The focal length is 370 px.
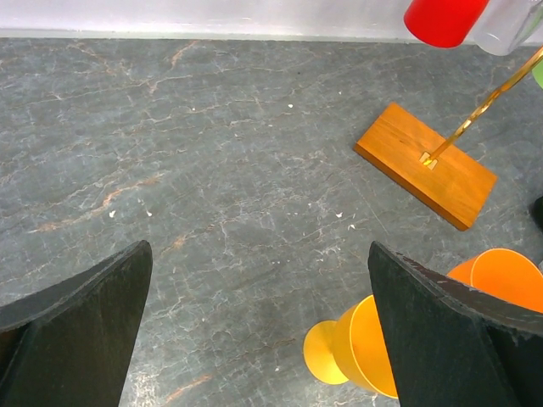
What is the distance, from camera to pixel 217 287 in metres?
0.465

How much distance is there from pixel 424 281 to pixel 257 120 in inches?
20.14

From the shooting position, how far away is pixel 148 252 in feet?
0.473

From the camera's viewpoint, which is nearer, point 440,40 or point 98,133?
point 440,40

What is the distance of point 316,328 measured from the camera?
0.464 meters

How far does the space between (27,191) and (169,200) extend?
0.598 ft

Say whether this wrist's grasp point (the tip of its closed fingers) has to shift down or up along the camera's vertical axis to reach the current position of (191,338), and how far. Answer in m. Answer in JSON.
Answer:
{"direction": "down", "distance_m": 0.142}

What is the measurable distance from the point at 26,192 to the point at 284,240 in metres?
0.347

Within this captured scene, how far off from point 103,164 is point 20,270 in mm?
168

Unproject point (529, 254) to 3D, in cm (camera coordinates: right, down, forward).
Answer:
(40.0, 8.0, 56.8)

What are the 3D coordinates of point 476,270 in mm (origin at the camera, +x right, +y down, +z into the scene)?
(212, 69, 379)

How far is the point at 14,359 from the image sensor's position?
65 millimetres

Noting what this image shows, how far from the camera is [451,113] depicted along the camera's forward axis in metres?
0.667

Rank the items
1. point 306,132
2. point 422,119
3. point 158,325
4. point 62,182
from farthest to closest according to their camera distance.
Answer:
point 422,119 > point 306,132 > point 62,182 > point 158,325

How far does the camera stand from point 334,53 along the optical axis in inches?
26.72

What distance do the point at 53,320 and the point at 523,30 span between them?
1.900ft

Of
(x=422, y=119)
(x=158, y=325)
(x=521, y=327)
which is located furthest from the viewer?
(x=422, y=119)

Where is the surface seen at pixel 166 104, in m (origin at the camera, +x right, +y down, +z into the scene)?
(-0.163, -0.154, 0.568)

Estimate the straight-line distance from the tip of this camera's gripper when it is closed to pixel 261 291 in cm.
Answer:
33.7

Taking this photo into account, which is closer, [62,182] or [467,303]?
[467,303]

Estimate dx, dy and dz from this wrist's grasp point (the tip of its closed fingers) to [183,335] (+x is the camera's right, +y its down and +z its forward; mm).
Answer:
(-101, 139, 286)

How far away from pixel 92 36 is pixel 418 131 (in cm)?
56.0

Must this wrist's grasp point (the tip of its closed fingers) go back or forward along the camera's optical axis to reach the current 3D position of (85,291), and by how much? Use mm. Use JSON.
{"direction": "back", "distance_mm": 57}

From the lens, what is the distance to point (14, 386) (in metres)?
0.065

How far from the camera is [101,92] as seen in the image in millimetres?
556

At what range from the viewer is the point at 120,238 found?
18.47 inches

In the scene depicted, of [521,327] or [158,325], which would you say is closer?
[521,327]
